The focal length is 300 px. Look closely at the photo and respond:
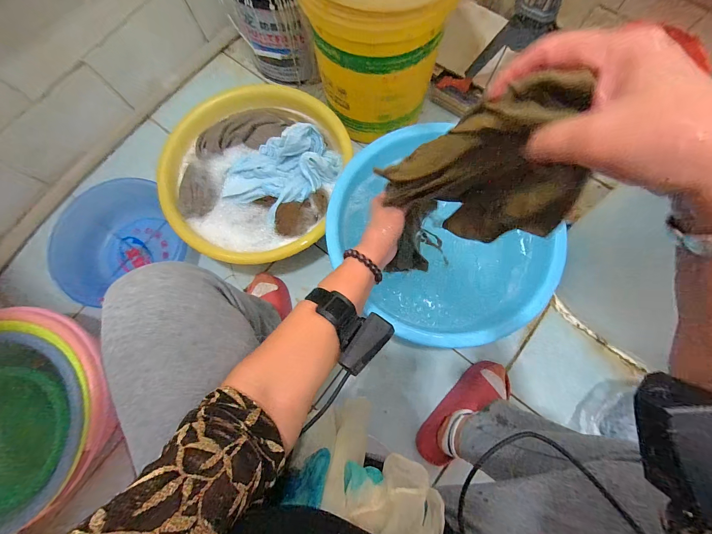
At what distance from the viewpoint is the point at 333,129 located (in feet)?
2.241

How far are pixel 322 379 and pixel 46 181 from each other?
0.939 m

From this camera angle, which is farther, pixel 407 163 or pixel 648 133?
pixel 407 163

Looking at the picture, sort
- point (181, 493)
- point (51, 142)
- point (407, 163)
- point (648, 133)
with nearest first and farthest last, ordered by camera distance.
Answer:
point (648, 133)
point (181, 493)
point (407, 163)
point (51, 142)

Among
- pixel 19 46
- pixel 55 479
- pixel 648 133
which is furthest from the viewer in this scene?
pixel 19 46

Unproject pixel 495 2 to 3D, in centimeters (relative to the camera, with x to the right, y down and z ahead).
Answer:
(38.5, -72.9, 82.8)

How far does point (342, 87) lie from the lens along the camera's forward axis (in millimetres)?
672

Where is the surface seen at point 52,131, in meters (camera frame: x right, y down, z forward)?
(-0.751, -0.336, 0.743)

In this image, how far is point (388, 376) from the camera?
2.278 ft

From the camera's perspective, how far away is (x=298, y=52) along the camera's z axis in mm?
786

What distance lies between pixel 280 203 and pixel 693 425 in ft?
2.103

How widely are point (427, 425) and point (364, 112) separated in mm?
723

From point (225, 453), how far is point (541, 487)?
1.099 ft

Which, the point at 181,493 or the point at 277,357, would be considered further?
the point at 277,357

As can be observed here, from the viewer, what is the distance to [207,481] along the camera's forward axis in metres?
0.193

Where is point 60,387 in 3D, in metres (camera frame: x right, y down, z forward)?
(-0.530, 0.216, 0.539)

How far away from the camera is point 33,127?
713 millimetres

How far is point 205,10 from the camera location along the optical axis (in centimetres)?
84.8

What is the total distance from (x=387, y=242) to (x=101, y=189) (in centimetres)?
77.3

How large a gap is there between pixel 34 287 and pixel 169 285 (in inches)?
36.34

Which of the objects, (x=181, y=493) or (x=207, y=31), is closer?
(x=181, y=493)

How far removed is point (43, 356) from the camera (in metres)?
0.609

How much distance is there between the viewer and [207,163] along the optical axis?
0.694 m
